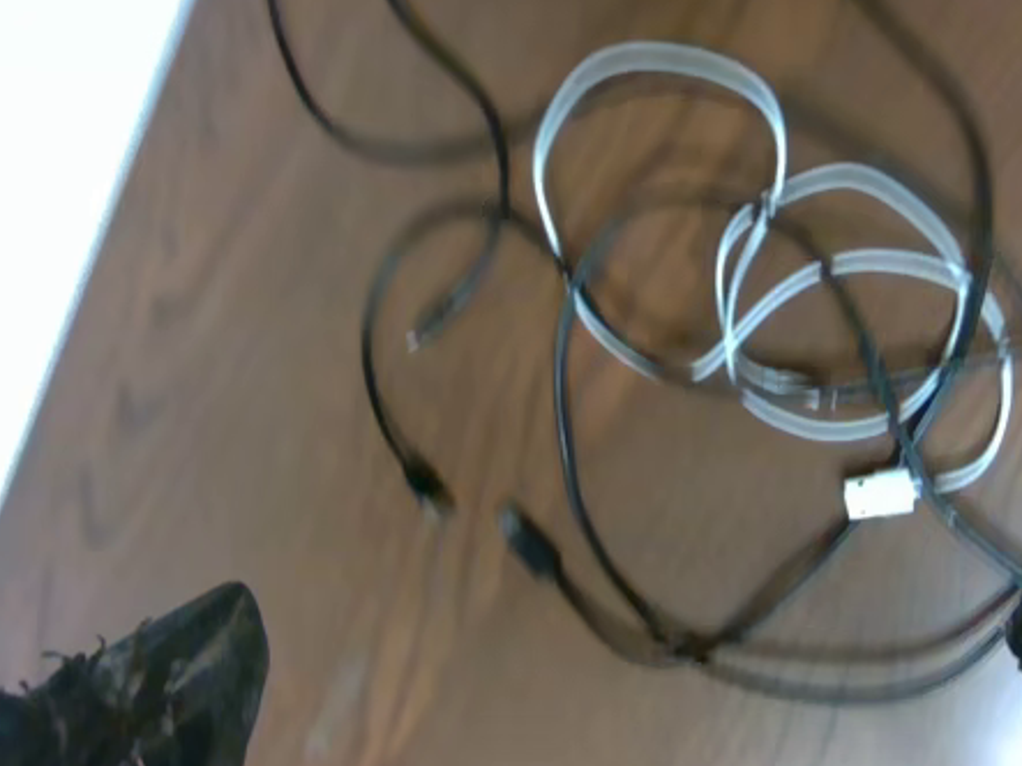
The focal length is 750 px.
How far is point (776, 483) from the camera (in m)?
0.329
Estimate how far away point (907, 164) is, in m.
0.300
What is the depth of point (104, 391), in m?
0.489
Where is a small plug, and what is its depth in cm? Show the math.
Position in the image: (531, 547)
Edge pixels: (501, 510), (556, 575)
Apparent size = √((556 − 501)² + (575 − 510)²) = 85 px
True size ≈ 4.3 cm
Depth = focal length × true size / apparent size = 750 × 4.3 / 85 = 37.9 cm
